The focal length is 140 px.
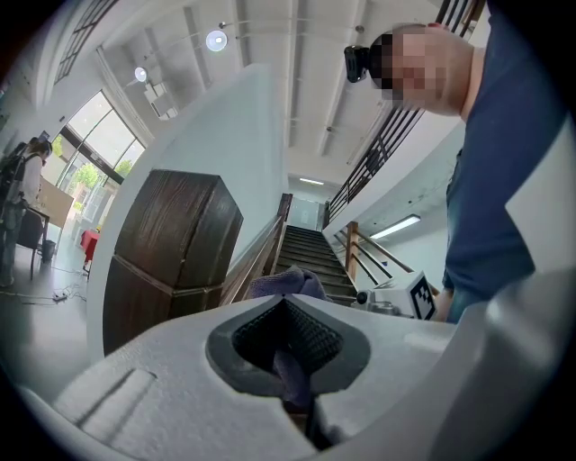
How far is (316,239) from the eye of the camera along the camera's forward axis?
11.357ft

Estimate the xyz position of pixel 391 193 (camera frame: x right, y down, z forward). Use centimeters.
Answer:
(132.7, -46.4, 145.7)

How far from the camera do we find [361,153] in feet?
13.834

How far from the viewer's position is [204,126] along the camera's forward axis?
254mm

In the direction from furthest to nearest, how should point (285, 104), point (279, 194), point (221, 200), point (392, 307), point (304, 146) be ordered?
point (304, 146) → point (285, 104) → point (279, 194) → point (221, 200) → point (392, 307)

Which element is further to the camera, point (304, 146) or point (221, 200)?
point (304, 146)

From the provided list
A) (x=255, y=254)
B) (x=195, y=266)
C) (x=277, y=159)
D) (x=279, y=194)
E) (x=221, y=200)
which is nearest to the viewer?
(x=195, y=266)

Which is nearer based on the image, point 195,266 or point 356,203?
point 195,266

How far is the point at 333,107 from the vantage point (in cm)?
314.0

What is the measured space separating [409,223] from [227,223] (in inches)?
100.57

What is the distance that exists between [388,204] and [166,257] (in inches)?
88.81

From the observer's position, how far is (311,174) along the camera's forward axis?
528.8 centimetres

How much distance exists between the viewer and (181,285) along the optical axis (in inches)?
5.10

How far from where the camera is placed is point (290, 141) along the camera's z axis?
15.882ft

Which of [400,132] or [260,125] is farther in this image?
[400,132]

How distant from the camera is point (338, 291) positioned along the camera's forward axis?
177.2 cm

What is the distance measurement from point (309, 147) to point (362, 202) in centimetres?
396.1

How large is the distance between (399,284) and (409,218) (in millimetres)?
2300

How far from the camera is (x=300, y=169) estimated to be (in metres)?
5.391

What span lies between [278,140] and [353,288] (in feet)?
6.593

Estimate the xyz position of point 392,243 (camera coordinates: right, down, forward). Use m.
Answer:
(2.411, 0.326, 2.664)

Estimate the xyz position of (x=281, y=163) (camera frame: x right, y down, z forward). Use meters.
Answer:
(-0.076, -0.755, 1.459)

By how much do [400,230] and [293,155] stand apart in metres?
4.793
